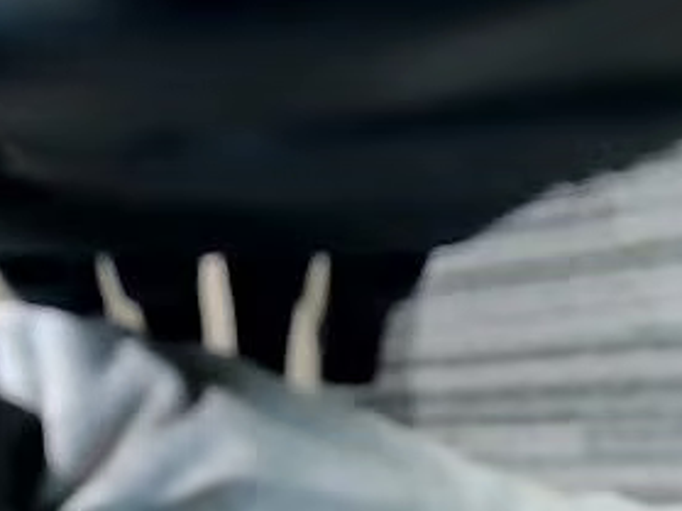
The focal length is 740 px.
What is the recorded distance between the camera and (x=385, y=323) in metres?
0.140

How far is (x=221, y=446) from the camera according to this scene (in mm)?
111

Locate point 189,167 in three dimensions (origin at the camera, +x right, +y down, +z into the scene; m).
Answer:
(-0.013, -0.007, 0.064)

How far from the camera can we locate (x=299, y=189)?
6.9 cm

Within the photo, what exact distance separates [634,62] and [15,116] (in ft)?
0.152

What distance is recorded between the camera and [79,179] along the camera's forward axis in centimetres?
6.5

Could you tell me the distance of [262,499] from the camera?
4.40 inches

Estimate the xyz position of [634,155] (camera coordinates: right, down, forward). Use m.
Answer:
(0.027, -0.009, 0.075)

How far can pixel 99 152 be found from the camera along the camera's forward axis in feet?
0.198

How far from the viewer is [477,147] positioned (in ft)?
0.219

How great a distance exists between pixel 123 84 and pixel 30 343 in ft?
0.233

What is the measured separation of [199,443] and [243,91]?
6.9cm

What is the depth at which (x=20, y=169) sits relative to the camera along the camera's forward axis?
6.3 centimetres

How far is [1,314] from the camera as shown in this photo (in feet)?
0.366

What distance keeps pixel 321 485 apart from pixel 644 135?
72 millimetres

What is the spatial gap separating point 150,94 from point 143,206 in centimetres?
1.8

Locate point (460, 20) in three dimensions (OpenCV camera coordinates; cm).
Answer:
(0.8, -1.5, 5.4)
